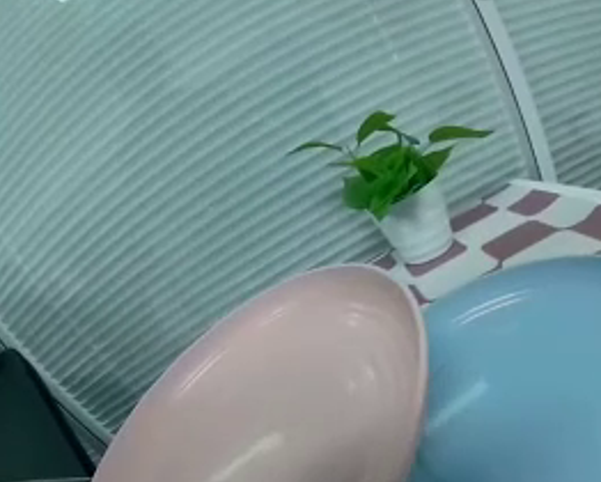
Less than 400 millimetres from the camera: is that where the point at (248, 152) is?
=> no
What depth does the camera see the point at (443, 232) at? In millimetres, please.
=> 449 millimetres
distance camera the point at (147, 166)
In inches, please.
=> 22.9 inches
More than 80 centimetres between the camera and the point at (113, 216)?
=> no
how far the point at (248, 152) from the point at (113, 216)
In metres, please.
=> 0.261 metres
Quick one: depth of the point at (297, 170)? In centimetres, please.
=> 59.2 centimetres
